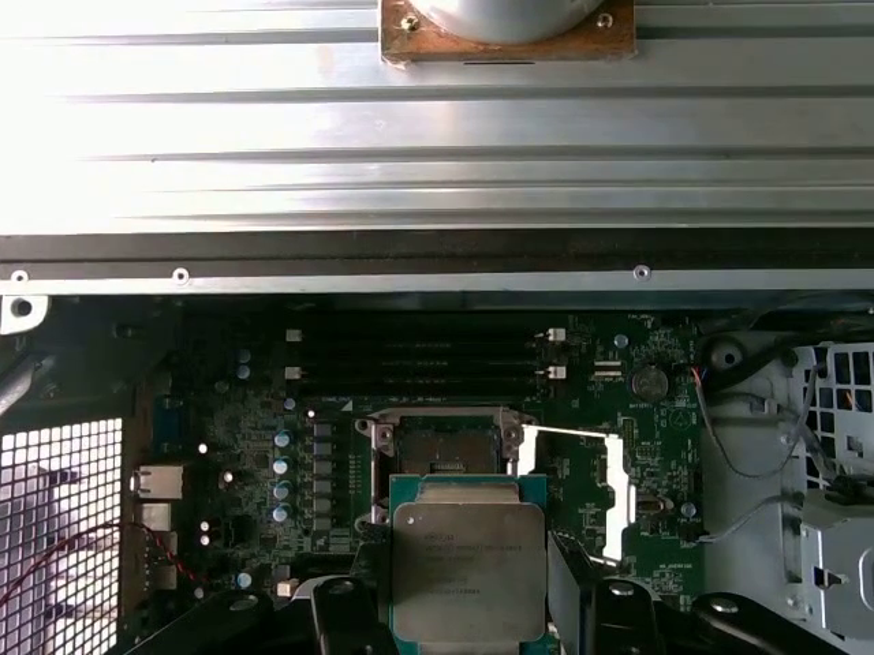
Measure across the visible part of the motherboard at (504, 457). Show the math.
Actual size: about 30.4 cm
Opposite edges: (153, 452), (698, 460)
Size in pixels = sqrt((698 - 153)^2 + (460 - 452)^2) = 545 px
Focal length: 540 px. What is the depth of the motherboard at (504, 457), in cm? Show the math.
Depth = focal length * actual size / size in pixels = 540 * 30.4 / 545 = 30.1 cm
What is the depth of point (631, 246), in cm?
15.9
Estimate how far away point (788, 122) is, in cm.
33.3
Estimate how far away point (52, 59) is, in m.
0.34
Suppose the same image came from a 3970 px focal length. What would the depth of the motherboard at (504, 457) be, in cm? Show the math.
Depth = focal length * actual size / size in pixels = 3970 * 30.4 / 545 = 221.4 cm
